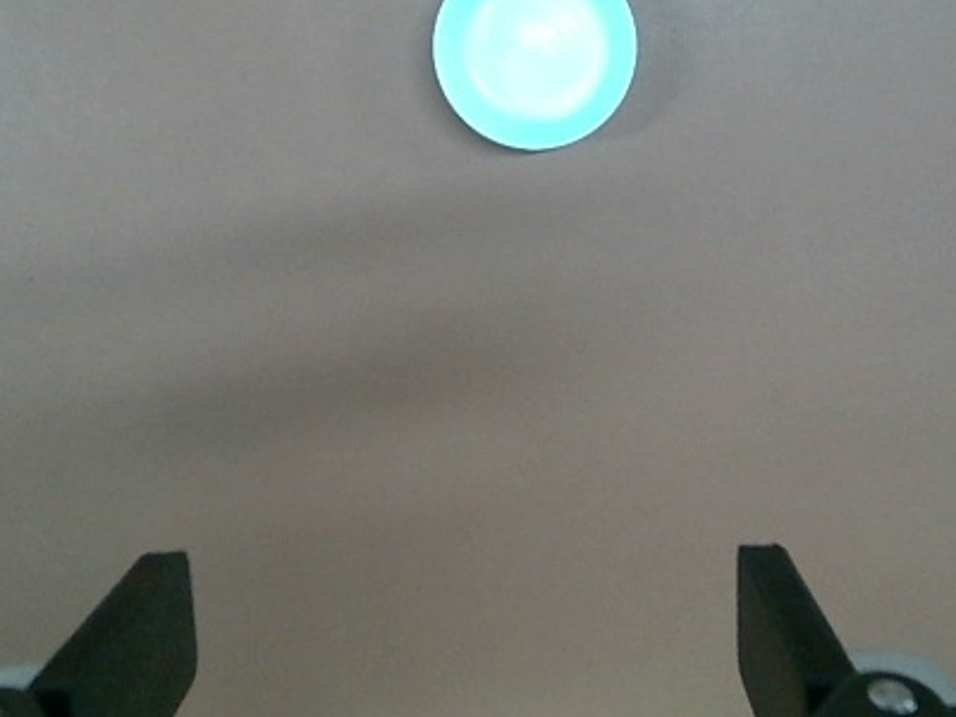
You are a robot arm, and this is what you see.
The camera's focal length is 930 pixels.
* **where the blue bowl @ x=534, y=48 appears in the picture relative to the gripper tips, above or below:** above
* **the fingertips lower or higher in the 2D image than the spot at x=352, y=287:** lower
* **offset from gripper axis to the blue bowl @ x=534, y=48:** right by 0.8 inches; up by 4.8 inches
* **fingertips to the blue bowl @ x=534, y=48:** 17.7 inches
